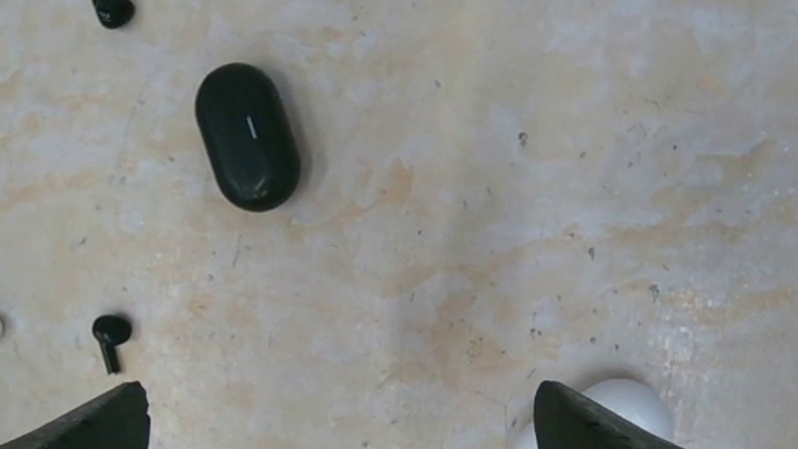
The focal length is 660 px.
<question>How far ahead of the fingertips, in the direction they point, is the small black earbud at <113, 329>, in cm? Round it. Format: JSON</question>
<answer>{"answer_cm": 12}</answer>
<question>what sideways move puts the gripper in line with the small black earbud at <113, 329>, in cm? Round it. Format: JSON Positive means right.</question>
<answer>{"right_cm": -12}</answer>
